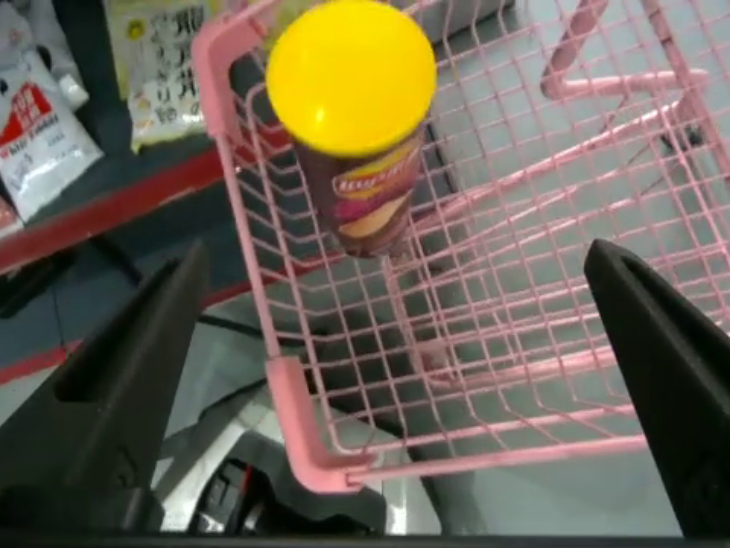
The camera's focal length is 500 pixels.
Estimate depth: point column 120, row 142. Tell me briefly. -> The distance from the camera to point column 120, row 142 is 23.7 inches.
Estimate depth: point column 95, row 186. Tell me briefly. -> The distance from the camera to point column 95, row 186 is 23.9 inches.
Estimate depth: point column 19, row 344. Tell me briefly. -> The distance from the camera to point column 19, row 344 is 43.9 inches.
Estimate depth: point column 12, row 286. Tell me briefly. -> The distance from the camera to point column 12, row 286 is 42.6 inches.
